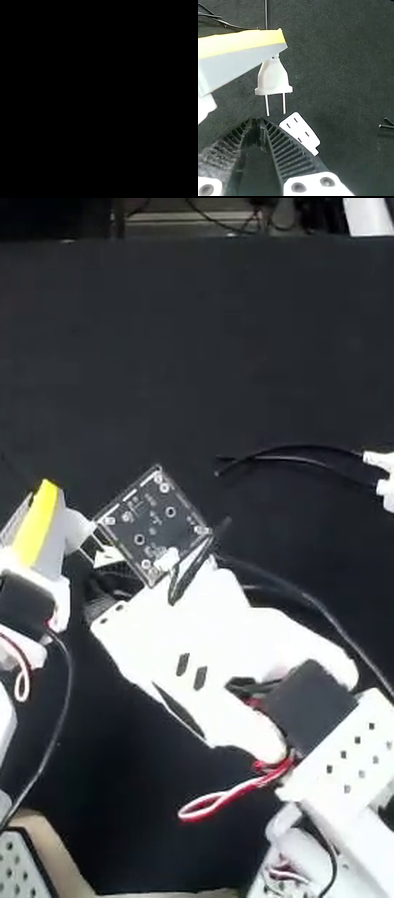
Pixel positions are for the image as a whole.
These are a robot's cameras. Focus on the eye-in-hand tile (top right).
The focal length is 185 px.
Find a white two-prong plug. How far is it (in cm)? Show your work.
Pixel: (273, 78)
Opposite edges: (256, 94), (288, 80)
Apparent size = sqrt((288 - 256)^2 + (94 - 80)^2) = 35 px
Real size: about 2.3 cm
Distance from the camera = focal length * real size / apparent size = 185 * 2.3 / 35 = 12.2 cm
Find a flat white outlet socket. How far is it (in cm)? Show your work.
Pixel: (301, 134)
Opposite edges: (286, 117), (318, 145)
Apparent size = sqrt((318 - 286)^2 + (145 - 117)^2) = 43 px
Real size: about 5.0 cm
Distance from the camera = focal length * real size / apparent size = 185 * 5.0 / 43 = 21.5 cm
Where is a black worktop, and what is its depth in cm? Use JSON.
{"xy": [346, 61], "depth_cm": 29.5}
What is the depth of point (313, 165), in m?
0.09
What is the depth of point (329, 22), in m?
0.33
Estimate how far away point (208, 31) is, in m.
0.33
